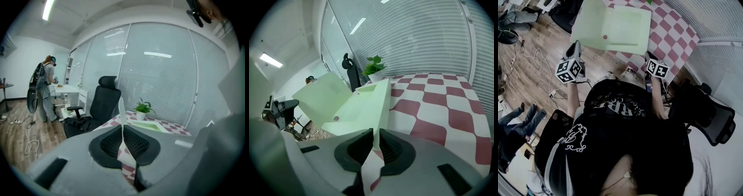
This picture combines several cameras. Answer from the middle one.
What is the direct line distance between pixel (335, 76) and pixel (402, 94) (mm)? roughly 455 millimetres
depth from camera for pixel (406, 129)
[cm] roughly 13.5 centimetres
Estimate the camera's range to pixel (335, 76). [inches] roughly 16.3 inches
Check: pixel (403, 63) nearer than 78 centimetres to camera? yes
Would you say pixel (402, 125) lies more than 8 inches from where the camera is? no
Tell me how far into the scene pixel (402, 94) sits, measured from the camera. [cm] roughly 25.6 centimetres
